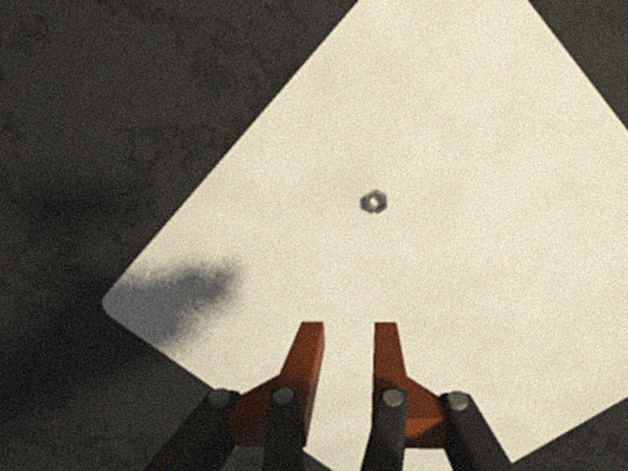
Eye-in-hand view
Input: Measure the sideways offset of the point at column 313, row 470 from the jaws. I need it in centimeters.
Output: left 5.1 centimeters
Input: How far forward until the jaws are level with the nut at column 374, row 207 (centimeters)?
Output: 15.1 centimeters
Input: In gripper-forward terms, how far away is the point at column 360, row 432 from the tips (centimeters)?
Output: 15.3 centimeters
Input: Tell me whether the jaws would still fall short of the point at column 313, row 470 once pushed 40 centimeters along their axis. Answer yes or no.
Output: no
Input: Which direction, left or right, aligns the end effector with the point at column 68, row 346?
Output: left
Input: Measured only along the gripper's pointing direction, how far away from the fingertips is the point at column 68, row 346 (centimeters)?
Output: 16.1 centimeters
